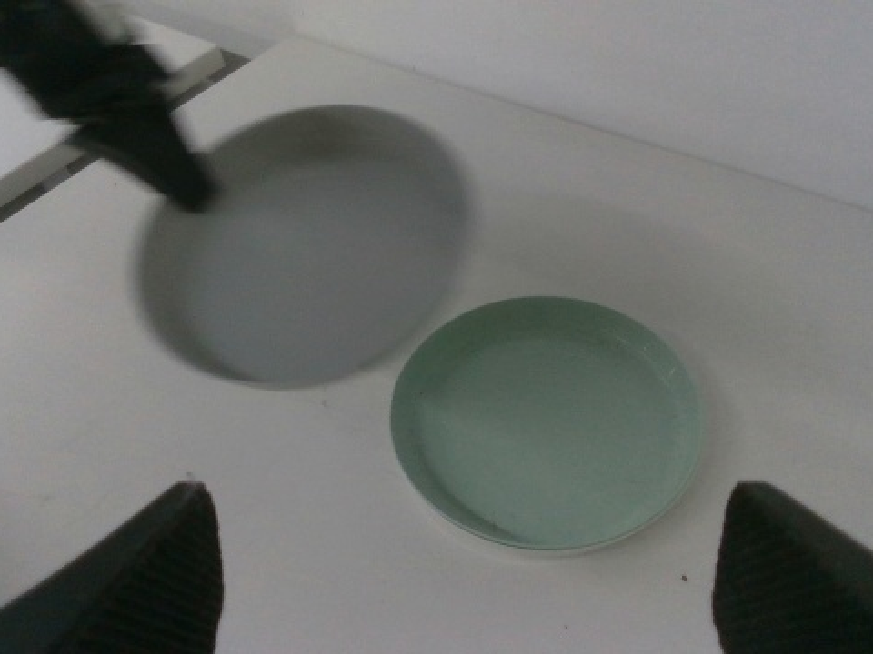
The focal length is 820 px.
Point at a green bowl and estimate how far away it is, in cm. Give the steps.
Pixel: (544, 420)
Opposite edges: (391, 424), (701, 424)
Span in pixels = 701 - 391 = 310 px
True span ≈ 18.3 cm
Depth = focal length × true span / span in pixels = 820 × 18.3 / 310 = 48.4 cm
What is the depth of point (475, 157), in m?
0.711
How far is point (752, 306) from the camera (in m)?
0.556
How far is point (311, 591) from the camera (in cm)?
44.8
